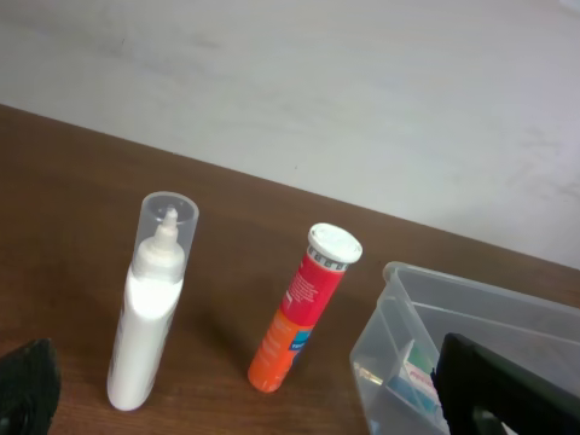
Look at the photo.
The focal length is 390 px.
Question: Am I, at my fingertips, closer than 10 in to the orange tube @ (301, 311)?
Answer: yes

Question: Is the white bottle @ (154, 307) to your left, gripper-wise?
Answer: yes

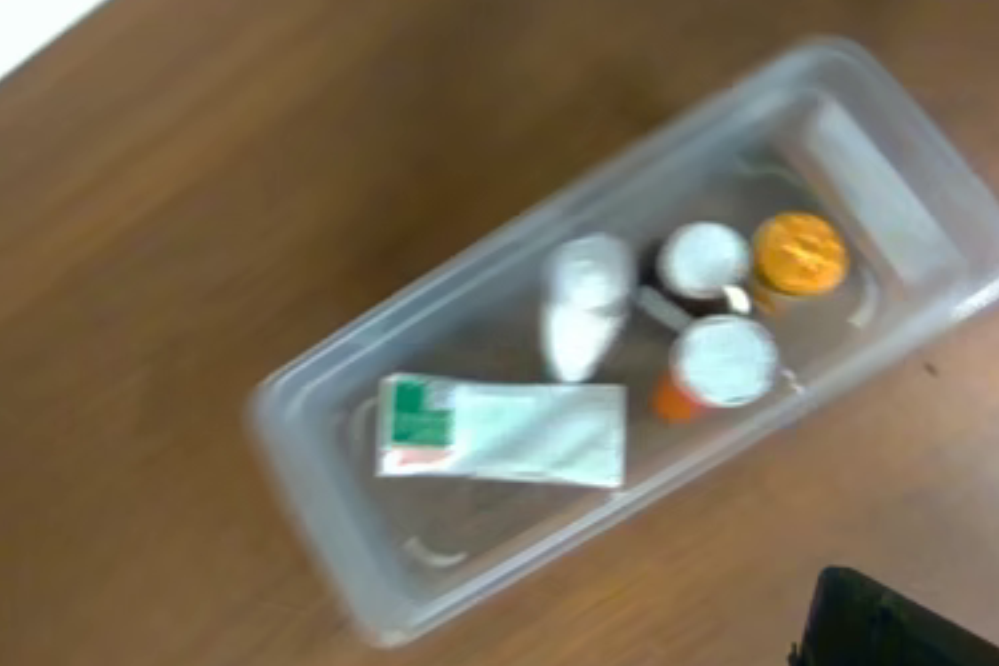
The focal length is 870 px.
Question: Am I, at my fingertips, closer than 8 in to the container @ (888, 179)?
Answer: no

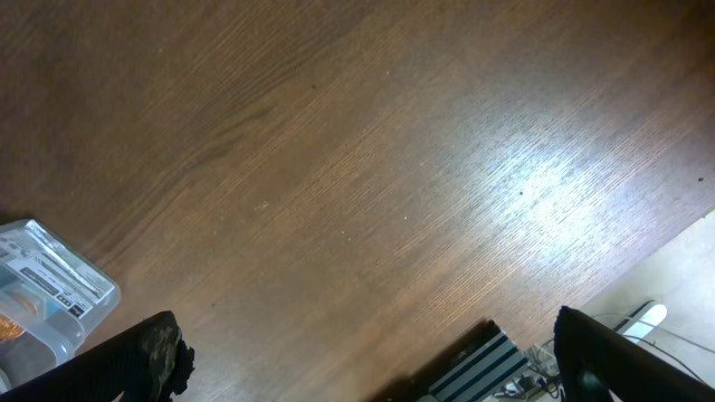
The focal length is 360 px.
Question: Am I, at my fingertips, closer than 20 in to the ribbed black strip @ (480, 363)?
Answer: yes

